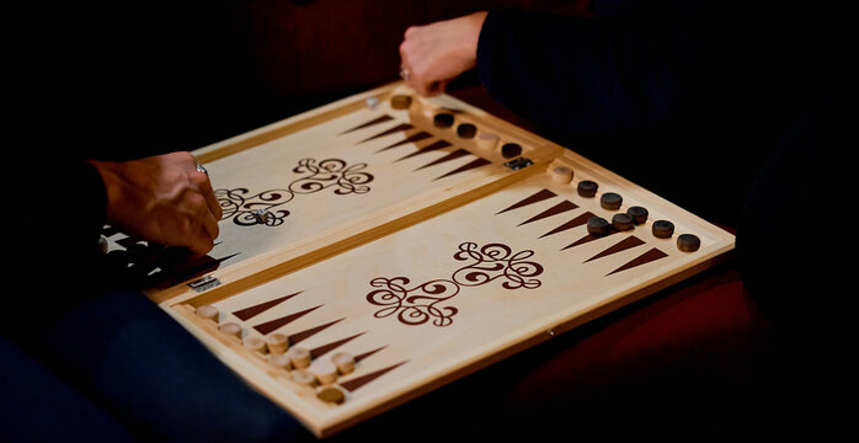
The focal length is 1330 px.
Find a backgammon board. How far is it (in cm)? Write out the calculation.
Position in the image: (411, 250)
Edges: (111, 245), (731, 235)
Span in the image = √((731 − 111)² + (245 − 235)²) = 620 px
Physical span ≈ 50.0 cm
Depth = focal length × physical span / span in the image = 1330 × 50.0 / 620 = 107.3 cm
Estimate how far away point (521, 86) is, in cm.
117.7
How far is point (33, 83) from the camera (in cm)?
136.8
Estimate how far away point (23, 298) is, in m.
1.011
